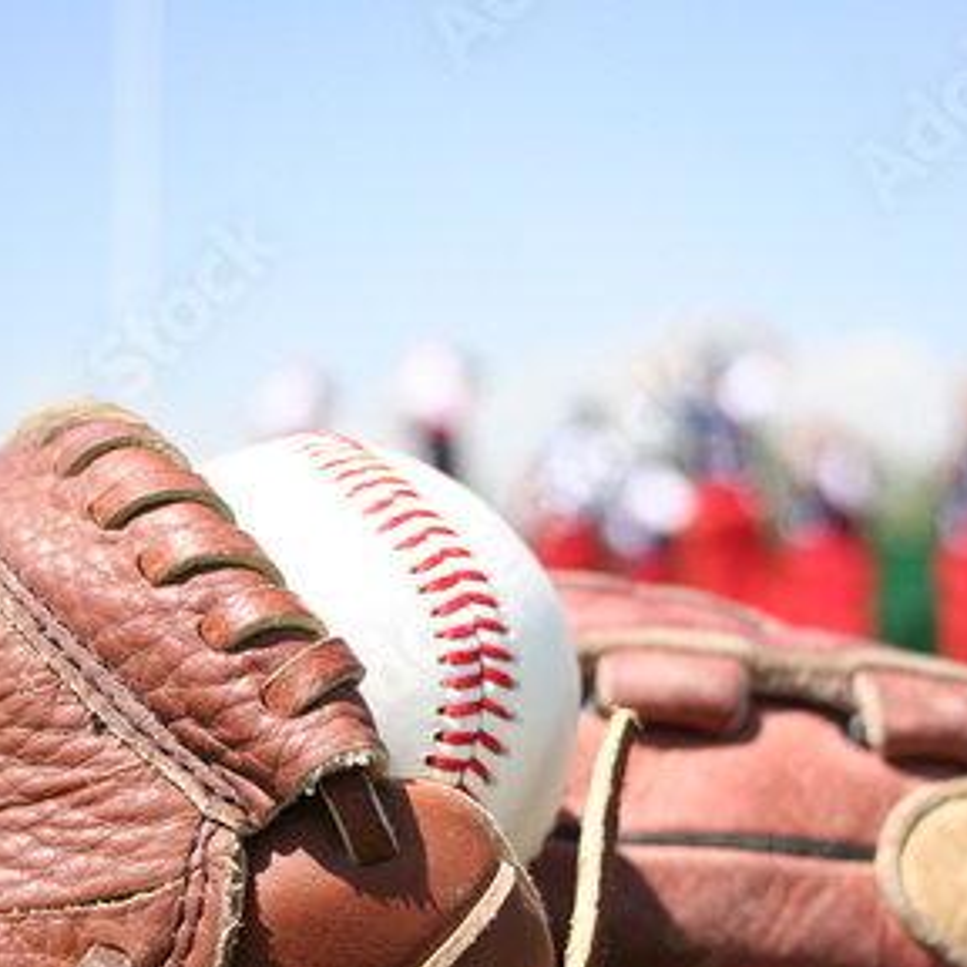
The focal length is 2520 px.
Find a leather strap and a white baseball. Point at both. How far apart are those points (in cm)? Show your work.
Leather strap: at (579, 945), depth ≈ 40.2 cm
White baseball: at (424, 616), depth ≈ 40.9 cm
Gap across the image ≈ 5.8 cm
Depth gap = 40.9 − 40.2 = 0.7 cm
Straight-line distance = √(gap across the image² + depth gap²) = √(5.8² + 0.7²) = 5.8 cm
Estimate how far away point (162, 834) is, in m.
0.366
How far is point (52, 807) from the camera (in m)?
0.373
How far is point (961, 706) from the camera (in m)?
0.500
